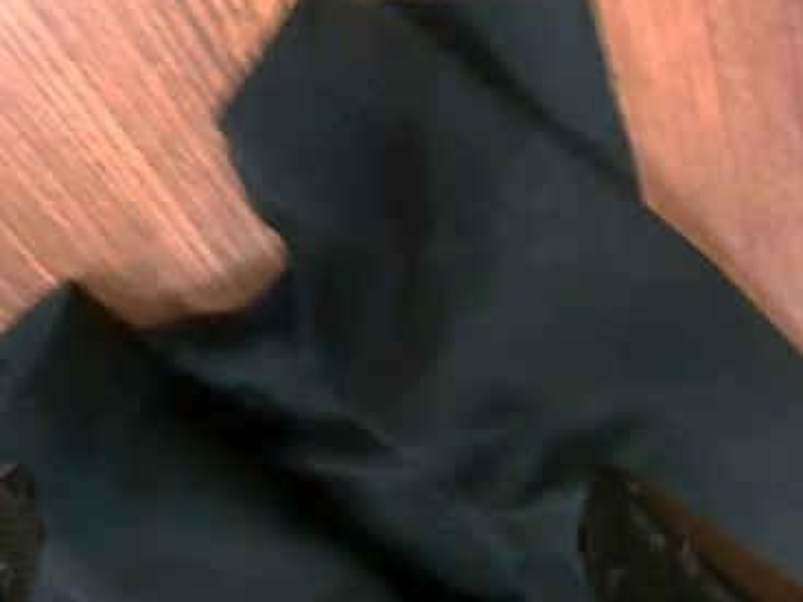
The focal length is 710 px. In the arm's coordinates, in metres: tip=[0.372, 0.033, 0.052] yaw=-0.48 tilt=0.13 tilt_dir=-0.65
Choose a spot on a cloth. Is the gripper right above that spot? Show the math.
Cloth: at (311, 460)
Where the gripper would land: (274, 266)
Error right in the image ≈ 0.008 m
Error up in the image ≈ -0.053 m
Image right, in the arm's axes = (cos(yaw), sin(yaw)) = (cos(-0.48), sin(-0.48)) = (0.887, -0.462)
Image up, in the arm's axes = (-sin(yaw), cos(yaw)) = (0.462, 0.887)
Move = error right · image right + error up · image up = 0.008 · (0.887, -0.462) + (-0.053) · (0.462, 0.887) = (-0.017, -0.051) m
New position = tip + move = (0.372, 0.033) + (-0.017, -0.051) = (0.355, -0.018) m
Distance to move = √((-0.017)² + (-0.051)²) = 0.054 m
Lined up (within 0.02 m)? 0.054 ≥ 0.02, so no
